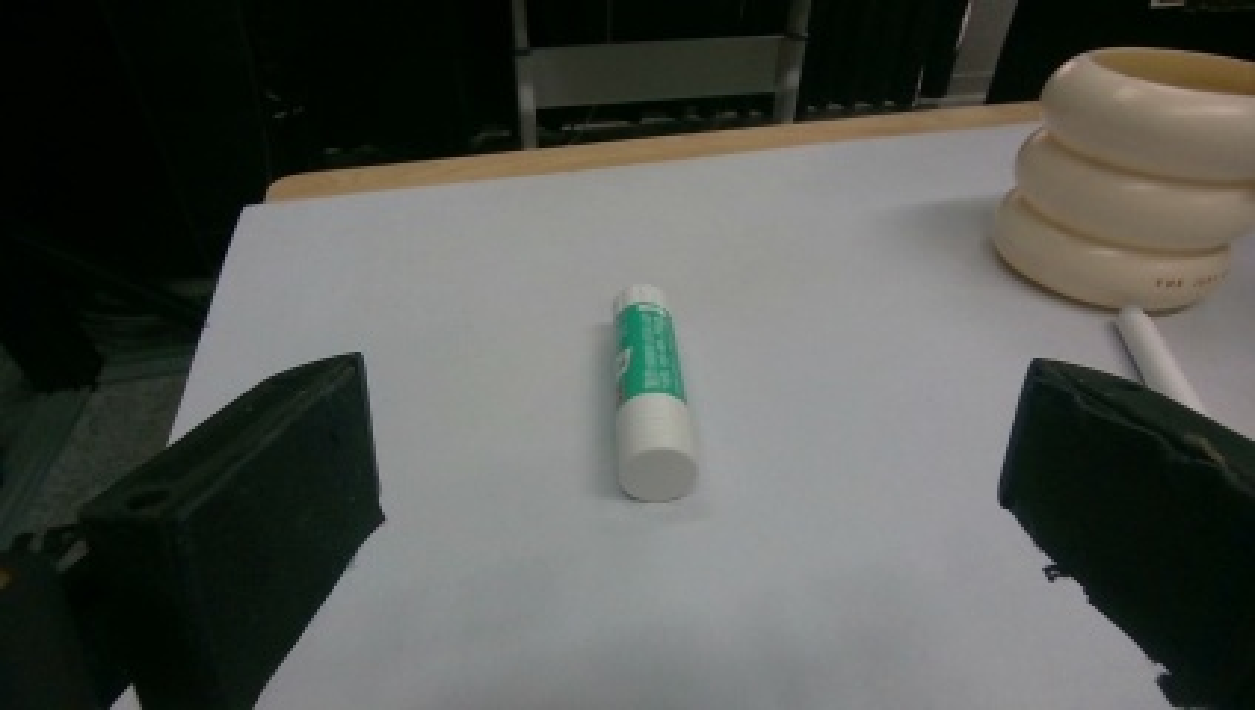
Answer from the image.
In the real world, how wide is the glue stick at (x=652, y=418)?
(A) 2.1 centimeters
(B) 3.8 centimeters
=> A
